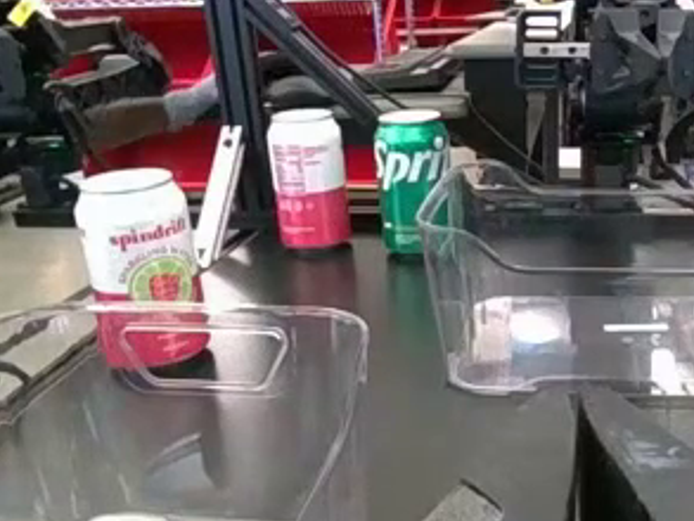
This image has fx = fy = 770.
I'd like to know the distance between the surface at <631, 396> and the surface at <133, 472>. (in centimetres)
26.1
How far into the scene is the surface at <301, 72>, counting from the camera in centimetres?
90.8
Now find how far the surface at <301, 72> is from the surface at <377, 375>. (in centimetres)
52.7
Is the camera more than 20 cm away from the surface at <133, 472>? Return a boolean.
True
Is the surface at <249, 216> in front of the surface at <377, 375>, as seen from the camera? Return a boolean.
False
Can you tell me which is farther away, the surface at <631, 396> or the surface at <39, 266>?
surface at <39, 266>
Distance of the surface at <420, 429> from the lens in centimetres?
40.7
